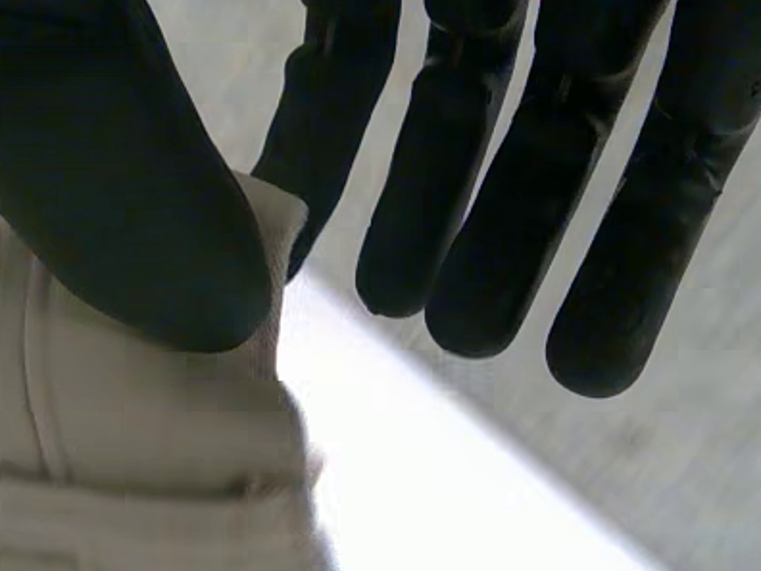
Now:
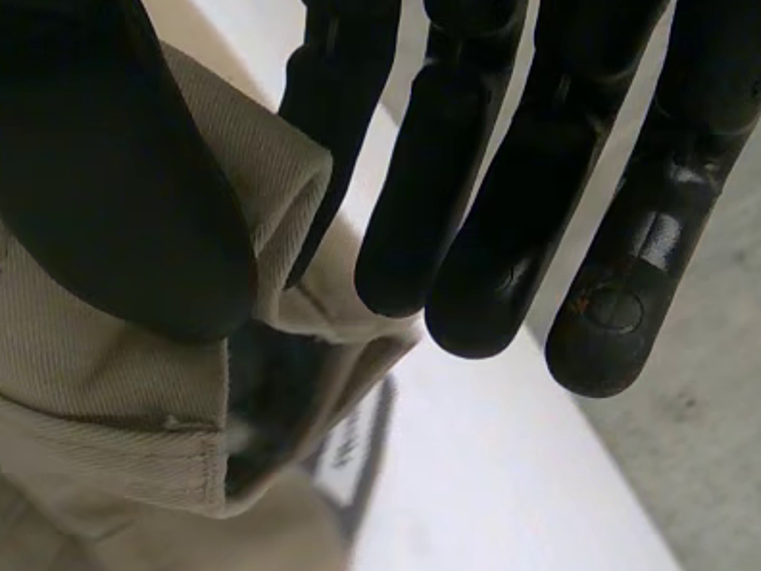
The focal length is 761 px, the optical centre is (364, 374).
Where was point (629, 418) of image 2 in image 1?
[587, 464]
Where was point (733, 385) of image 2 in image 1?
[668, 406]
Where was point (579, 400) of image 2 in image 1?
[539, 461]
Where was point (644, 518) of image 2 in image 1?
[634, 552]
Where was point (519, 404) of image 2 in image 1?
[479, 487]
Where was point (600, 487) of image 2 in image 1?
[581, 538]
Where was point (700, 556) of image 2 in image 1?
out of view
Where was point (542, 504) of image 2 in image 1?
out of view
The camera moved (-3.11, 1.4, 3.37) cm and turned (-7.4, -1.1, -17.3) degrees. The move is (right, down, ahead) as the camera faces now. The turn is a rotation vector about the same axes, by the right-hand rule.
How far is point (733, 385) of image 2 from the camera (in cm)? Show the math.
Same point in image 1: (668, 406)
Lens distortion: small
Without the rotation = (668, 406) rotated by (7.4, 1.1, 17.3) degrees = (675, 401)
Shift in x = 675 - 733 = -58 px
Pixels from centre = 675 - 364 = 311 px
Depth = (focal length * move right - pixels from centre * move ahead) / shift = (761 * (-3.11) - 311 * 3.37) / (-58) = (-2366.71 - 1048.07) / (-58) = -3414.78 / (-58) = 58.9 cm
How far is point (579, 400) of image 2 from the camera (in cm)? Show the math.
Same point in image 1: (539, 461)
Lens distortion: small
Without the rotation = (539, 461) rotated by (7.4, 1.1, 17.3) degrees = (533, 414)
Shift in x = 533 - 579 = -46 px
Pixels from centre = 533 - 364 = 169 px
Depth = (focal length * move right - pixels from centre * move ahead) / shift = (761 * (-3.11) - 169 * 3.37) / (-46) = (-2366.71 - 569.53) / (-46) = -2936.24 / (-46) = 63.8 cm
